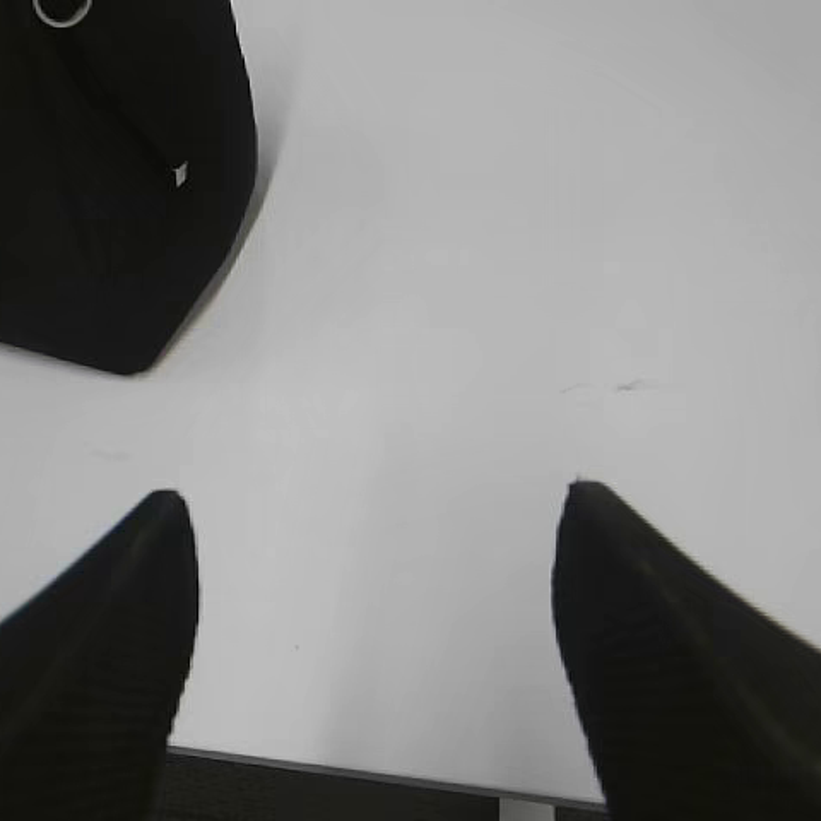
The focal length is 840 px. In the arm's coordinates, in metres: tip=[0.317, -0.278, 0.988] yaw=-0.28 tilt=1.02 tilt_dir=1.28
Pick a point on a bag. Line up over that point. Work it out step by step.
Bag: pixel (60, 170)
Going straight down, the gripper lands at: (367, 800)
Offset right in the picture ≈ -0.119 m
Offset up in the picture ≈ 0.208 m
Picture right, in the arm's axes = (cos(yaw), sin(yaw)) = (cos(-0.28), sin(-0.28)) = (0.961, -0.276)
Picture up, in the arm's axes = (-sin(yaw), cos(yaw)) = (0.276, 0.961)
Move = offset right × picture right + offset up × picture up = -0.119 × (0.961, -0.276) + 0.208 × (0.276, 0.961) = (-0.057, 0.233) m
Target = tip + move = (0.317, -0.278) + (-0.057, 0.233) = (0.260, -0.045) m
Length of the move = √((-0.057)² + 0.233²) = 0.240 m
Lined up to begin with (within 0.02 m)? 0.240 ≥ 0.02, so no
